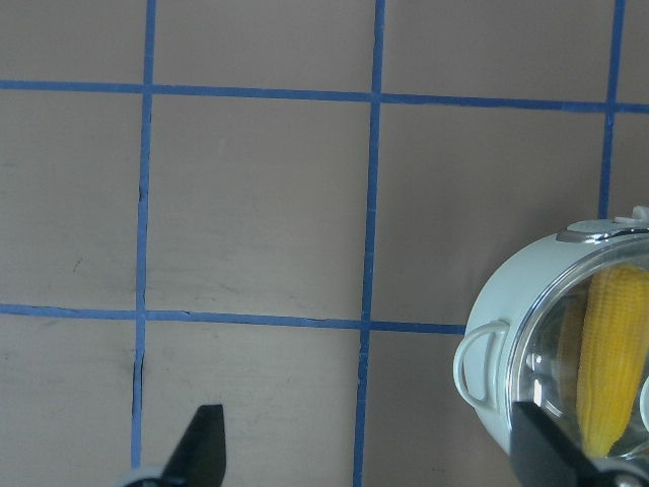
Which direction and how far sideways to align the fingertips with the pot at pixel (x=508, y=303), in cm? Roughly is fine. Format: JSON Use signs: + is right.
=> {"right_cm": 14}
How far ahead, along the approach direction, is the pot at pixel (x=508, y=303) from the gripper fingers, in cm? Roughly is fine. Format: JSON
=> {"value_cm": 24}
